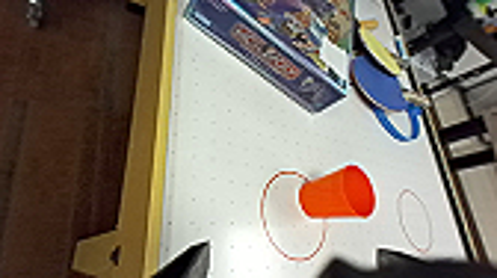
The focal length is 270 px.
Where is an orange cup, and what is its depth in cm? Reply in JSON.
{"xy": [335, 196], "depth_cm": 34.8}
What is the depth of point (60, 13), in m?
1.09
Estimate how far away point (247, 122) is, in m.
0.40
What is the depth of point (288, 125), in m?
0.45
